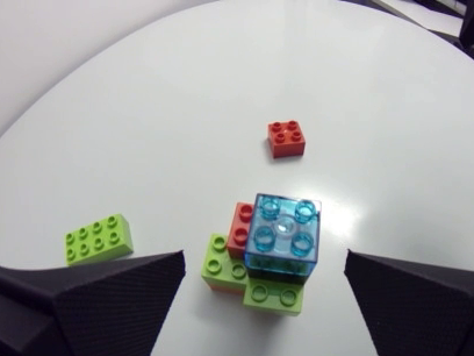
If the lime-green brick located at (98, 243) were knocked directly away from the green brick located at (271, 296), would it slide toward the left or right edge of the picture?
Options: right | left
Answer: left
Suppose the lime-green brick located at (98, 243) is pushed on its left side, camera view. Does it slide toward the green brick located at (271, 296)?
Options: yes | no
Answer: yes
If the arm drove the camera straight at either of the lime-green brick located at (98, 243) or the translucent blue brick located at (281, 249) at the same speed, which would leave more time to stop before impact?
Options: the lime-green brick | the translucent blue brick
Answer: the lime-green brick
Would the translucent blue brick located at (281, 249) lead if the lime-green brick located at (98, 243) and the translucent blue brick located at (281, 249) got reeled in toward the camera together?
Options: yes | no
Answer: yes
